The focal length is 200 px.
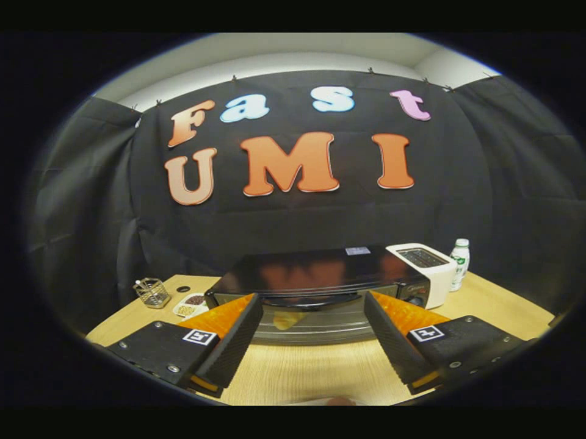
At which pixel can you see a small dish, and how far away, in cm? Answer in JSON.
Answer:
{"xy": [190, 305], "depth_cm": 50.0}

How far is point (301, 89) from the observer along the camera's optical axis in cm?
71.6

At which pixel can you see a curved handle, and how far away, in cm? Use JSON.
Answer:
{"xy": [310, 300], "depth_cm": 25.1}

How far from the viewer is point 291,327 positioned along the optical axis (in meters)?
0.30

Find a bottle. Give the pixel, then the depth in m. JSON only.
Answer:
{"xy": [462, 261], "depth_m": 0.366}

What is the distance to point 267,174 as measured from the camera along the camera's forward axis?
0.79m

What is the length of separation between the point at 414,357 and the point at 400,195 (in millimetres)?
805

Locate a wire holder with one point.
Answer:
(152, 292)

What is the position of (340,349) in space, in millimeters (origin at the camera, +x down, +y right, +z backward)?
(285, 85, -294)

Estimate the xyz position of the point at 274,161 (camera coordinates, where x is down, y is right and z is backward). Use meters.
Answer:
(-0.266, -0.078, -0.772)

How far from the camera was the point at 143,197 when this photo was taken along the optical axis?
858 mm

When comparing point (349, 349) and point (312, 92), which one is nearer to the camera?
point (349, 349)

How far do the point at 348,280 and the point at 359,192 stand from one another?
21.53 inches

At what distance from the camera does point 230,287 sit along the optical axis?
300 millimetres

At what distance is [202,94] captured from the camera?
2.498ft

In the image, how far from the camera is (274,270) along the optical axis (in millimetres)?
376

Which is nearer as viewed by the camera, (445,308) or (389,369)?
(389,369)

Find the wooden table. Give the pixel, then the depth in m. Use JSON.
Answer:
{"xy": [307, 372], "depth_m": 0.242}

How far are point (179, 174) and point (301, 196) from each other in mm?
602

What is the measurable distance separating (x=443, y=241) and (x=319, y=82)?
102.5 centimetres

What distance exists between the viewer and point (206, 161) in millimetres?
803

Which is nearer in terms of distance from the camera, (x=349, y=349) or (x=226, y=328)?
(x=226, y=328)

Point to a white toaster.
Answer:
(426,271)
